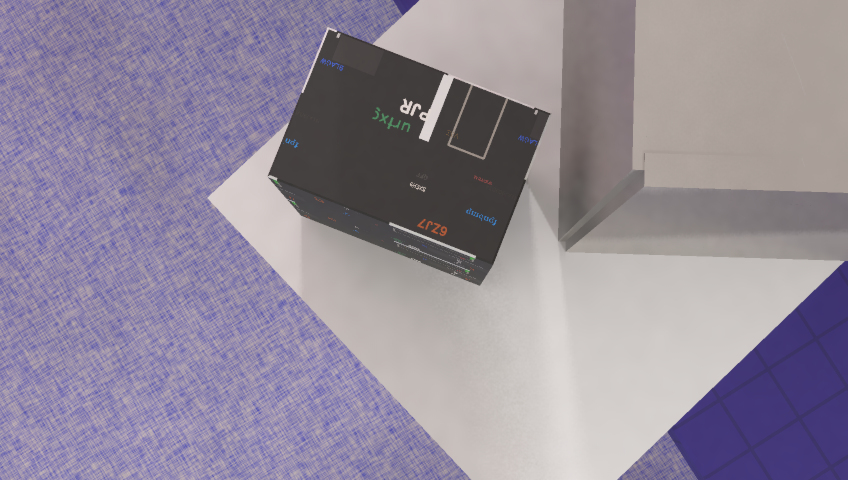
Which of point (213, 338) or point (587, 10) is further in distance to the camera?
point (213, 338)

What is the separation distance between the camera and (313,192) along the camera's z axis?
0.570m

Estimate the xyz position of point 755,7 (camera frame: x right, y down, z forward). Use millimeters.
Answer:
(97, -68, 460)

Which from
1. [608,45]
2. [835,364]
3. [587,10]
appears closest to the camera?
[608,45]

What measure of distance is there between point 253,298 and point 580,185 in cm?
87.8

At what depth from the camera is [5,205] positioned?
1471 millimetres

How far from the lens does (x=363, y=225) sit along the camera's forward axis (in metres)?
0.626

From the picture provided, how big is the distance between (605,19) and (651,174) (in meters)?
0.105

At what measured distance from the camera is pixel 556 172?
72.3cm

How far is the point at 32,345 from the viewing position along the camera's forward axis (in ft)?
4.792

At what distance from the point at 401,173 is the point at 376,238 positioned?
106 millimetres

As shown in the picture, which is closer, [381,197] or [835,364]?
[381,197]

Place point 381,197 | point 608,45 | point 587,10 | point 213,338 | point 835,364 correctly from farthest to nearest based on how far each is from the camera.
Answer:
point 213,338, point 835,364, point 587,10, point 381,197, point 608,45

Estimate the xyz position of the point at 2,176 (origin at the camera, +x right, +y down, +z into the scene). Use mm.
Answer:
(-395, -60, 1473)

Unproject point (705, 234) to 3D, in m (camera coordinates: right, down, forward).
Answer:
(0.108, -0.002, 0.606)

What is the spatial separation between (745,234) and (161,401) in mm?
943

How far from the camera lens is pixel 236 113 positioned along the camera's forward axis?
147.7 centimetres

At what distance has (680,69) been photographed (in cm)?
45.8

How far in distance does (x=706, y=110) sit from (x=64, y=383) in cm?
109.7

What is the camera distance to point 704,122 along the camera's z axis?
0.457 m

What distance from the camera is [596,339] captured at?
717 mm

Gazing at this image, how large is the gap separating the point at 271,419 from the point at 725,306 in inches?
31.46
